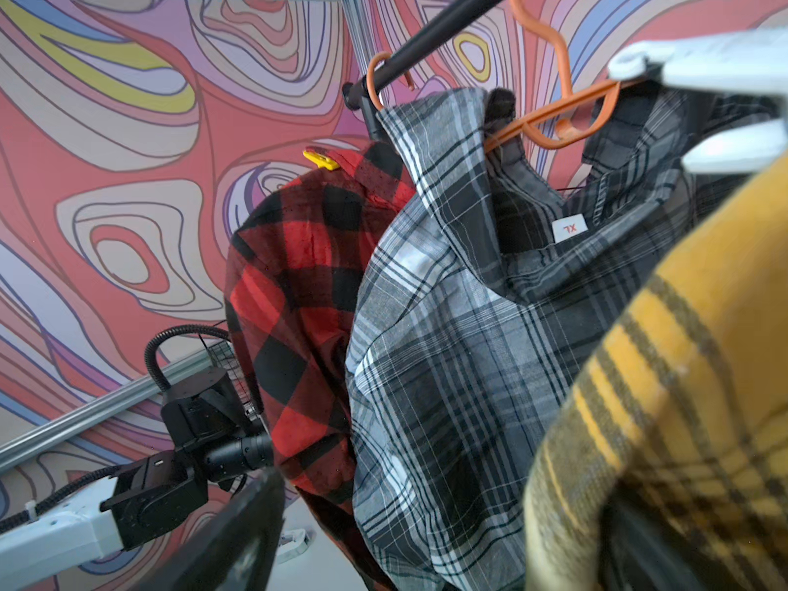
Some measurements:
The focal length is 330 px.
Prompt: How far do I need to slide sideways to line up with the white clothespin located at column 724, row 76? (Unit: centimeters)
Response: Estimate: 9.3cm right.

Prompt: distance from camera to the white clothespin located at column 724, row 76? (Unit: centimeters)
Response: Estimated at 10.8cm.

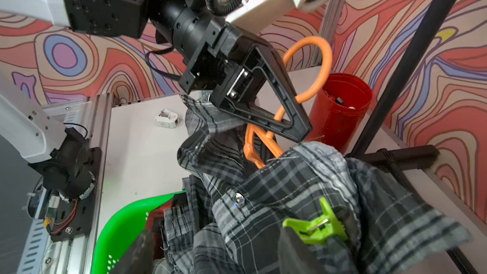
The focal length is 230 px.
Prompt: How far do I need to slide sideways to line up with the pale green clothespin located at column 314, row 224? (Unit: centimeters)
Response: Estimate: 6.1cm right.

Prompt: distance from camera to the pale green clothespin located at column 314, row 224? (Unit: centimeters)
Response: Estimated at 14.9cm.

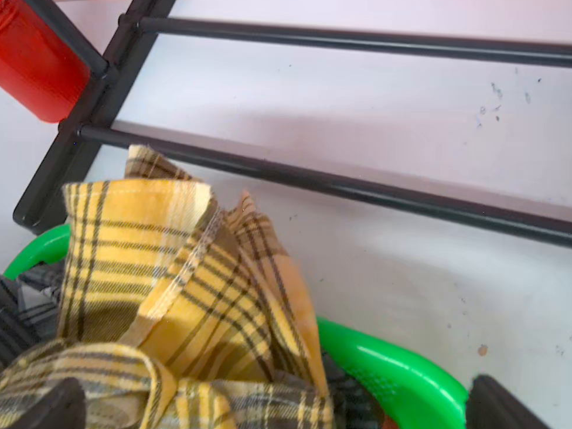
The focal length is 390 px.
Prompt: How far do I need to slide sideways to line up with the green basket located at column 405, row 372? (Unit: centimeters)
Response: Estimate: 7.2cm right.

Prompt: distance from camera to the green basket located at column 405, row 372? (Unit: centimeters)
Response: Estimated at 22.7cm.

